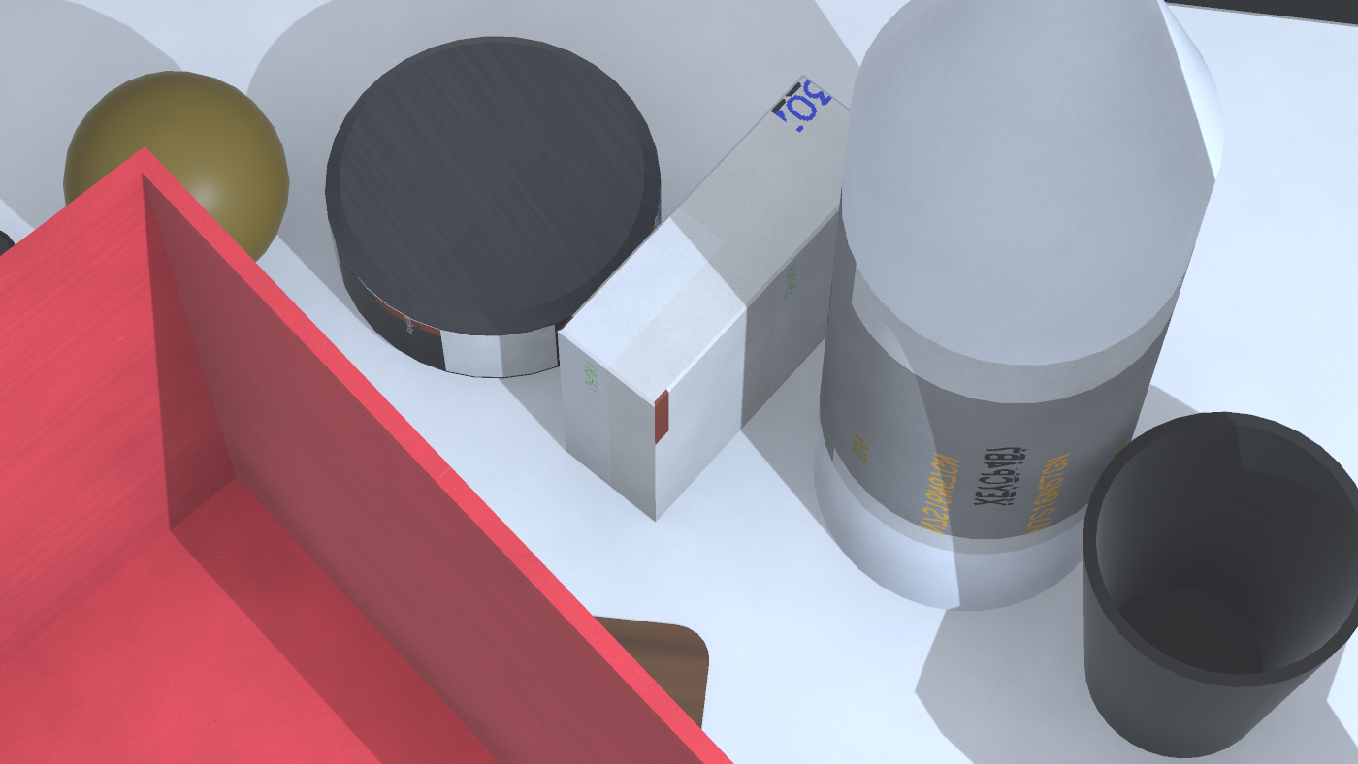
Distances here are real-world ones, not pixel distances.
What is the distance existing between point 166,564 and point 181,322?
0.325ft

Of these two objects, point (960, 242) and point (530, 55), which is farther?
point (530, 55)

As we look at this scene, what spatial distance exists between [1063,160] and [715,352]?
0.165 m

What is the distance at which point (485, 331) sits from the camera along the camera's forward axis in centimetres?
83.1

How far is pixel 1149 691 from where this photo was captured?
767 millimetres

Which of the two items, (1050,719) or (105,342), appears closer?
(105,342)

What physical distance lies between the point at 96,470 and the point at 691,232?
0.493 ft

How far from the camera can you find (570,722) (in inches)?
28.20

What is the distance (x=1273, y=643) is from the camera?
0.818 metres

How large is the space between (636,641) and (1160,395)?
5.90 inches

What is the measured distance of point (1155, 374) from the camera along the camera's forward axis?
0.862 meters

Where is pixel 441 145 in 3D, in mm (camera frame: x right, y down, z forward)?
(-60, -60, 849)

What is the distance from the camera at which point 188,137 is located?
82.6cm

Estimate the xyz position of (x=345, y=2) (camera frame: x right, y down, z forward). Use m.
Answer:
(-0.090, -0.103, 0.906)

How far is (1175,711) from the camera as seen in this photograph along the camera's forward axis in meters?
0.773

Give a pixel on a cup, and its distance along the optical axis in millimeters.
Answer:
(1214, 578), 827 millimeters

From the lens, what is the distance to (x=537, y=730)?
2.464ft

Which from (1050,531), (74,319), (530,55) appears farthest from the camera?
(530,55)
